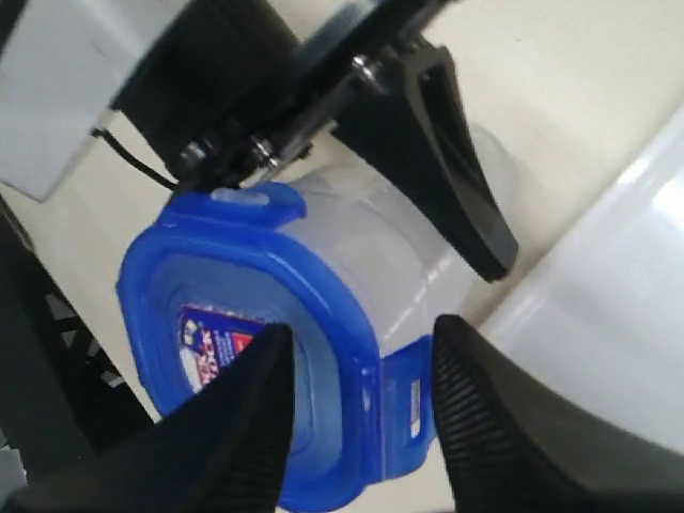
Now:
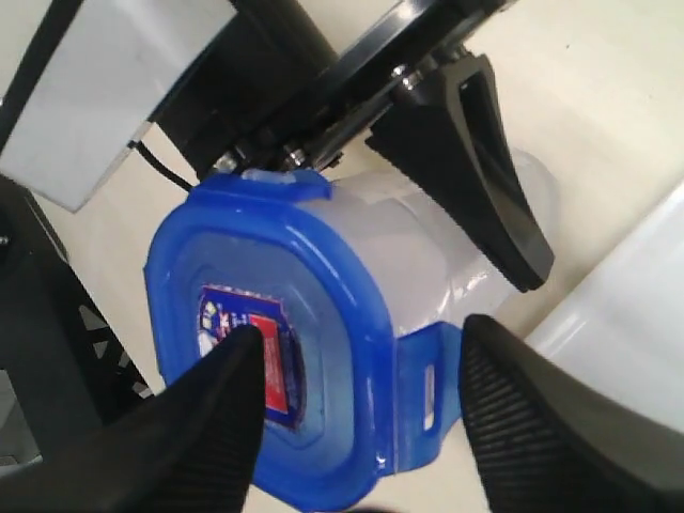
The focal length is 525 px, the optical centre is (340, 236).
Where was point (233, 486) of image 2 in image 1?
on the gripper
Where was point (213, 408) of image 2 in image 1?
on the gripper
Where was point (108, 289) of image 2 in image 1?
[75, 278]
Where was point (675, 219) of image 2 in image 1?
[623, 204]
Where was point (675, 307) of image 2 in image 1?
[623, 286]
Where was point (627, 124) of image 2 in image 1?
[580, 114]
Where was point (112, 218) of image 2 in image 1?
[79, 207]
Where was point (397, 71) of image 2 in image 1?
[357, 60]
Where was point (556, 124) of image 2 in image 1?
[514, 113]
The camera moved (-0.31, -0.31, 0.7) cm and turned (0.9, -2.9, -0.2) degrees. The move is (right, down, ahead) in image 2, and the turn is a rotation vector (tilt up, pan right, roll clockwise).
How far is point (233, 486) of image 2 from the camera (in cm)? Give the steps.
Same point in image 1: it moves with the camera, so can't triangulate
Depth ≈ 9.4 cm
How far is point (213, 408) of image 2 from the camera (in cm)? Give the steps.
Same point in image 1: it moves with the camera, so can't triangulate
Depth ≈ 8.2 cm
